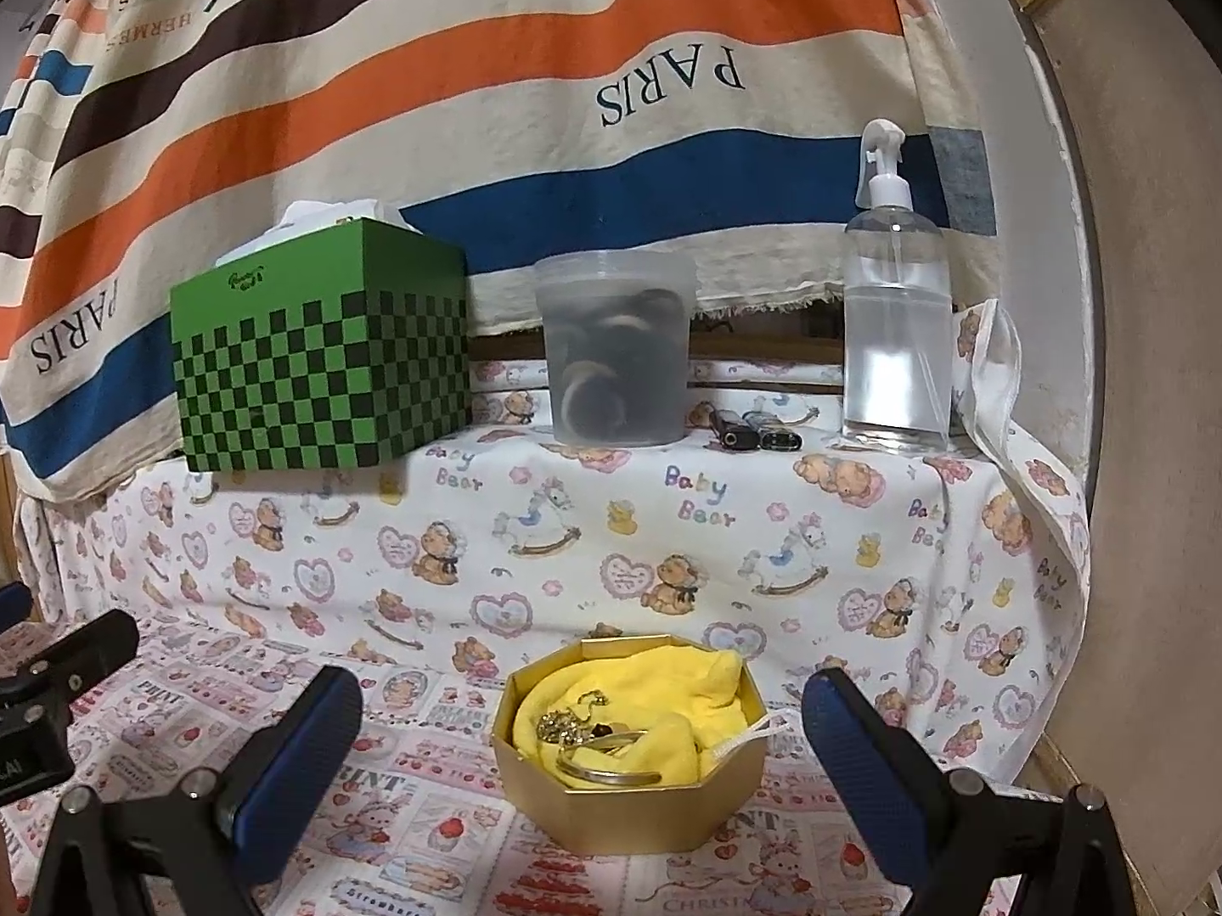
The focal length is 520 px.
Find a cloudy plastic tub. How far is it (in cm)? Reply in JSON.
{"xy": [617, 345], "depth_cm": 25.6}
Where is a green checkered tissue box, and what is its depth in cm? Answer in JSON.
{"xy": [316, 354], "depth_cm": 23.8}
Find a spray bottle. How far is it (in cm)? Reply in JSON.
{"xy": [898, 311], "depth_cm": 24.5}
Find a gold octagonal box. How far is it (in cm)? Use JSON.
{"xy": [631, 812], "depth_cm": 17.1}
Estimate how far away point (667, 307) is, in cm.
25.2
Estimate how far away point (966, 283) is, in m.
0.227
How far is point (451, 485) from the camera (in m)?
0.275
